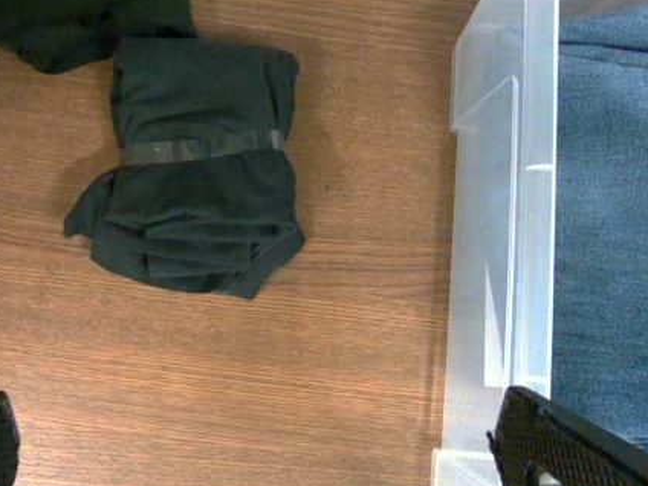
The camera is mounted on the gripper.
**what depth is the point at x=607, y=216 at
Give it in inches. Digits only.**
12.0

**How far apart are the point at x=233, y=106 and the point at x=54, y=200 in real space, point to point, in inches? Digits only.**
5.4

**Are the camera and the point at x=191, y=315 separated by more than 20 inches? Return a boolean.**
False

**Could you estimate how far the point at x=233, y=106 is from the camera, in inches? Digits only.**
11.4

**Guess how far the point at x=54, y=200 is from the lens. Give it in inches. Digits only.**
12.2

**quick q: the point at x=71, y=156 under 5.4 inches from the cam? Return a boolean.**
False

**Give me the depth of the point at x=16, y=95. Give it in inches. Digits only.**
12.3

